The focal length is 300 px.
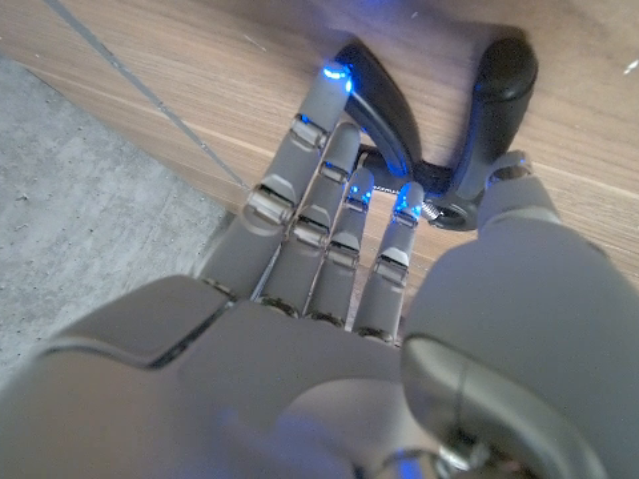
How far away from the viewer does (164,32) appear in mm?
189

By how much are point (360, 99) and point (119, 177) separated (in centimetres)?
55.3

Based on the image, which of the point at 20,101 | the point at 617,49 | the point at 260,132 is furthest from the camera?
the point at 20,101

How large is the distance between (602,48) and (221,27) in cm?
16.5

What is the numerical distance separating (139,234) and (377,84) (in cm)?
62.6

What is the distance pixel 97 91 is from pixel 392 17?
366 mm

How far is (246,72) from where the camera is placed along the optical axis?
189mm

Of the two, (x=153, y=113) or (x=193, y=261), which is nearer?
(x=153, y=113)

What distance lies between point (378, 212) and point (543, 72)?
0.225 m

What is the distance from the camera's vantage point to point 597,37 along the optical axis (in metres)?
0.085

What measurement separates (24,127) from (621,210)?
0.608m

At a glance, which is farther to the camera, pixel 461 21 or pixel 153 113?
pixel 153 113

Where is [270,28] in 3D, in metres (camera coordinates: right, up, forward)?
(-0.022, 0.092, 0.146)

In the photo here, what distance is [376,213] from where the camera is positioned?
0.333 meters

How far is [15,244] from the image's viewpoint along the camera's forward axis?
0.446 meters

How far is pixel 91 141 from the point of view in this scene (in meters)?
0.490

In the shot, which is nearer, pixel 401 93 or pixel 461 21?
pixel 461 21

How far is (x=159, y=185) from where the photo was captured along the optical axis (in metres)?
0.633

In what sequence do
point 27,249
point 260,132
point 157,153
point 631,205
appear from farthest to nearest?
1. point 157,153
2. point 27,249
3. point 260,132
4. point 631,205

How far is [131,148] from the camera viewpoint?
1.813 ft

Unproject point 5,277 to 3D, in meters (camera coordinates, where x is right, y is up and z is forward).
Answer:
(-0.423, -0.049, 0.449)

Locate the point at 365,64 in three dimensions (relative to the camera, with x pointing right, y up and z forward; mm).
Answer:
(20, 70, 128)

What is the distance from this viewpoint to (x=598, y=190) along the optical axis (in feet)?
0.462
